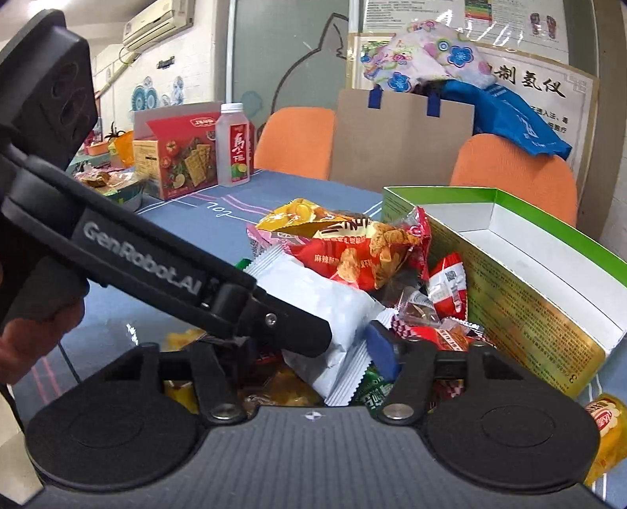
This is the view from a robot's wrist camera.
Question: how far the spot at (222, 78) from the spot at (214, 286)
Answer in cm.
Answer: Approximately 165 centimetres.

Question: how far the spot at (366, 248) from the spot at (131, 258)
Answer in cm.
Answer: Approximately 15 centimetres.

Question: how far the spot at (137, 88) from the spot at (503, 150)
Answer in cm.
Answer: Approximately 251 centimetres.

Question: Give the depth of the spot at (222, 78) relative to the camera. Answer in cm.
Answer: Approximately 133 centimetres.

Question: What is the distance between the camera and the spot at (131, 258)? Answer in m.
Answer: Approximately 0.06 metres.

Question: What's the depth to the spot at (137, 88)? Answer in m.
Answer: Approximately 1.80 metres.

